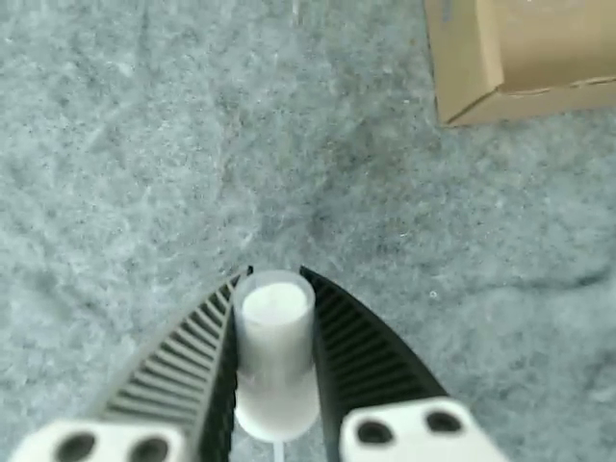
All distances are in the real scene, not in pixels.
[INFO] distance between the point at (42, 284) and the point at (271, 75): 0.132 m
[INFO] lens-to-point at (195, 255) distance: 0.184 m
[INFO] lens-to-point at (271, 75) distance: 0.181 m
[INFO] distance the point at (151, 77) to the point at (588, 134): 0.181 m
[INFO] the point at (151, 77) depth value: 0.183 m
[INFO] lens-to-point at (82, 102) distance: 0.185 m
